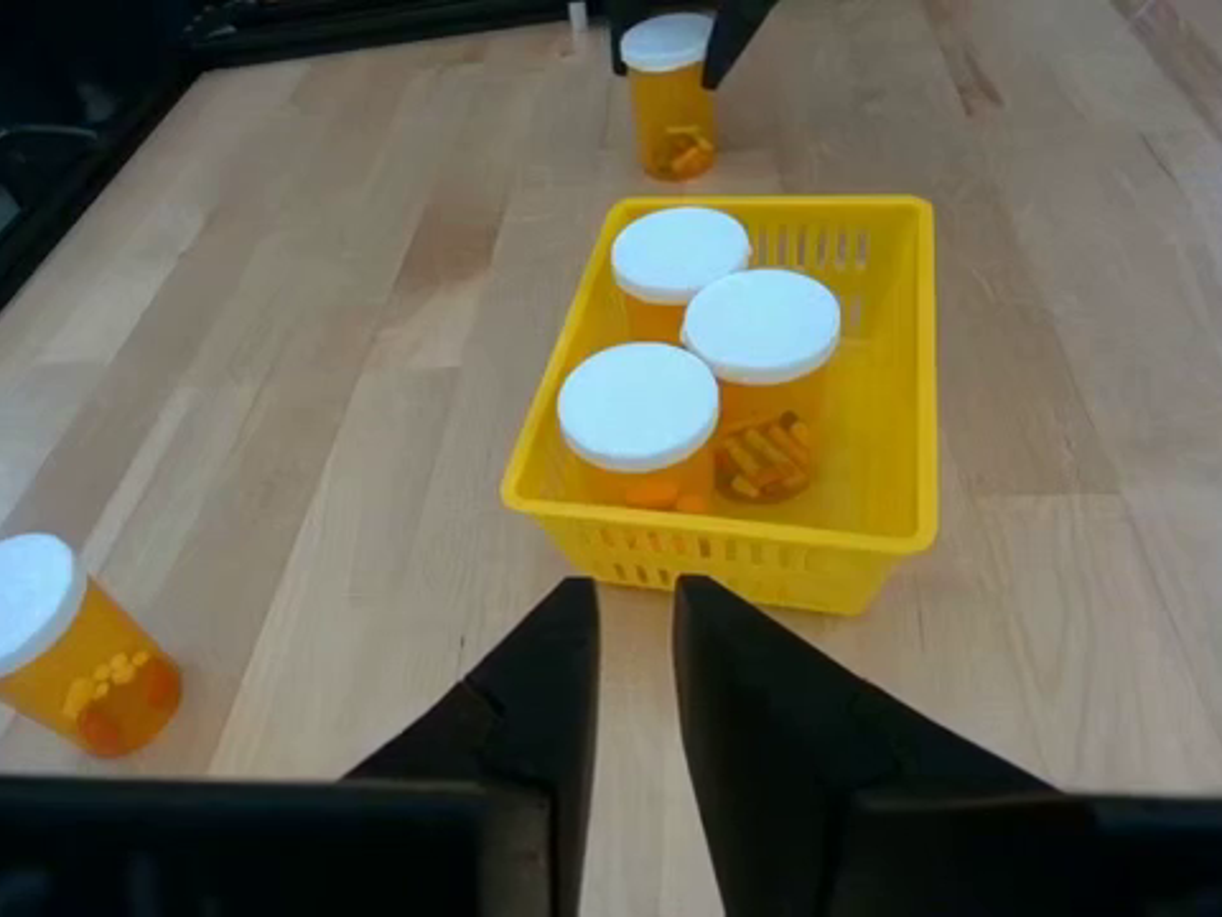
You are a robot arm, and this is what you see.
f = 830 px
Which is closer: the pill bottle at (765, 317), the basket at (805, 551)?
basket
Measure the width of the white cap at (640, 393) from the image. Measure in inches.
1.7
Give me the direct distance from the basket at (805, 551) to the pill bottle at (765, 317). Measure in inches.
2.9
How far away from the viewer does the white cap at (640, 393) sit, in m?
0.230
